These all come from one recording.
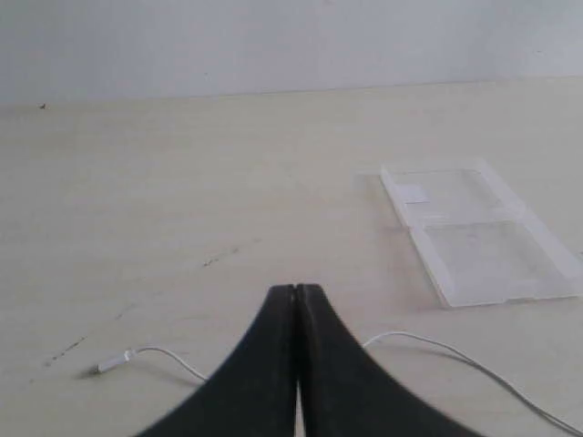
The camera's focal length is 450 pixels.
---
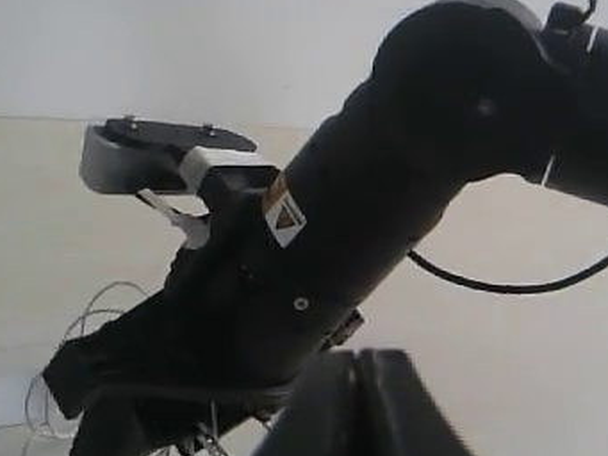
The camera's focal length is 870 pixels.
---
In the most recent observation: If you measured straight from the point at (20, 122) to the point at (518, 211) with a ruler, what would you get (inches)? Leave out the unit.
17.6
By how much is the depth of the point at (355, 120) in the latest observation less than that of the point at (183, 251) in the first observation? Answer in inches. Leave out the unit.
2.9
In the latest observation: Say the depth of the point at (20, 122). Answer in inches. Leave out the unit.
27.0
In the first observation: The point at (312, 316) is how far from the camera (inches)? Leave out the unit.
3.8
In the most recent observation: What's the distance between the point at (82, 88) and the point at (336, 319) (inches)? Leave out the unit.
16.5
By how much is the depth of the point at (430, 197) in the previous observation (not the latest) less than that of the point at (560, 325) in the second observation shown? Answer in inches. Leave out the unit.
9.0
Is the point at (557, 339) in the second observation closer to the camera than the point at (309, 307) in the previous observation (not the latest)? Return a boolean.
false
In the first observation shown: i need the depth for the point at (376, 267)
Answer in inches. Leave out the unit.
14.7
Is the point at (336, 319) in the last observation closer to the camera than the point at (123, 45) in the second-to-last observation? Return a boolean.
true
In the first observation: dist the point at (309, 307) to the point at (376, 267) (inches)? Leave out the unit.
11.2
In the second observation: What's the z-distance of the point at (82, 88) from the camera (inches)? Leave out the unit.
27.4
